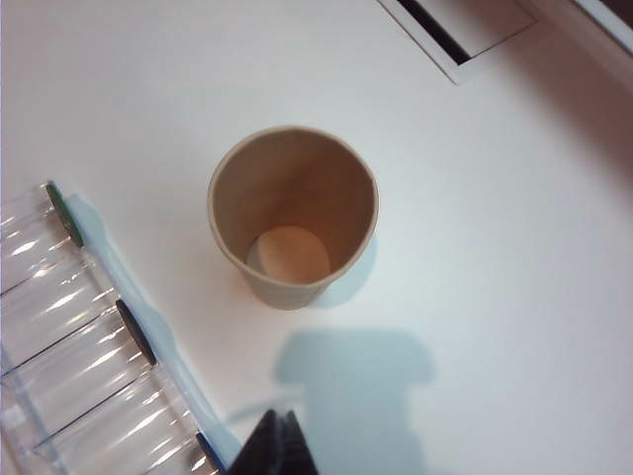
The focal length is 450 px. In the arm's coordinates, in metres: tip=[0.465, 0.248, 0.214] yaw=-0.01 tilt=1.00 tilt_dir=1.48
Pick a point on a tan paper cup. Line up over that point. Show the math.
Tan paper cup: pixel (294, 215)
Spot straight below the gripper: (264, 434)
Gap right in the picture ≈ 0.008 m
Gap up in the picture ≈ 0.121 m
Picture right, in the arm's axes = (cos(yaw), sin(yaw)) = (cos(-0.01), sin(-0.01)) = (1.000, -0.010)
Picture up, in the arm's axes = (-sin(yaw), cos(yaw)) = (0.010, 1.000)
Move = gap right × picture right + gap up × picture up = 0.008 × (1.000, -0.010) + 0.121 × (0.010, 1.000) = (0.009, 0.121) m
Target = tip + move = (0.465, 0.248) + (0.009, 0.121) = (0.474, 0.369) m
Distance to move = √(0.009² + 0.121²) = 0.121 m
Lined up before moving (within 0.02 m)? 0.121 ≥ 0.02, so no
